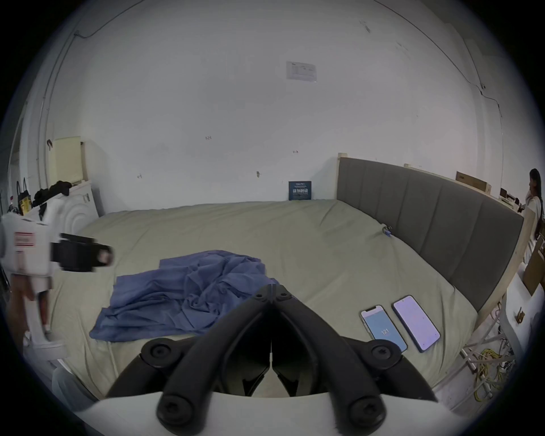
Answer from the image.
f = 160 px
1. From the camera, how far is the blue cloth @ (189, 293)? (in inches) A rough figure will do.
13 in
